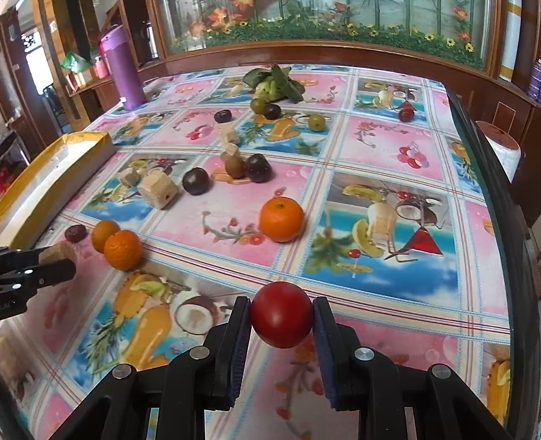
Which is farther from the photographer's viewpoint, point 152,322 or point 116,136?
point 116,136

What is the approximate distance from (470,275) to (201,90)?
0.586 m

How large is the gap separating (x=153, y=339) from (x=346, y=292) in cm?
14.0

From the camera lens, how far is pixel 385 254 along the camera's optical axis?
7.31 inches

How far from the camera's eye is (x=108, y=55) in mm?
432

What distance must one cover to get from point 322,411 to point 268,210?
5.63 inches

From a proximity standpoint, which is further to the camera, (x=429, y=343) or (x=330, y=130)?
(x=330, y=130)

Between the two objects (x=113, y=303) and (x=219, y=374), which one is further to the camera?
(x=113, y=303)

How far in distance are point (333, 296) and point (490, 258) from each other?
0.151 metres

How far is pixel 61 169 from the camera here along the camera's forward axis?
380mm

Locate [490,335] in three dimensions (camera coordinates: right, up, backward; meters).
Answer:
(0.158, -0.080, -0.122)

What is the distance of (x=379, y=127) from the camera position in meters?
0.325

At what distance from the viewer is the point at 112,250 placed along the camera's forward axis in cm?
18.6

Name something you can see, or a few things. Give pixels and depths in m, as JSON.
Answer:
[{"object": "red tomato", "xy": [281, 314], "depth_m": 0.104}]

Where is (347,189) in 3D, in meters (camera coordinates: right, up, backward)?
(0.073, 0.029, -0.239)

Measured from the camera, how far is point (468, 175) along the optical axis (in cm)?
24.0

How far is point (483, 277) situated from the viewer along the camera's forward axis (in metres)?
0.155

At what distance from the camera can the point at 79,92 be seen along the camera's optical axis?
1.449 meters
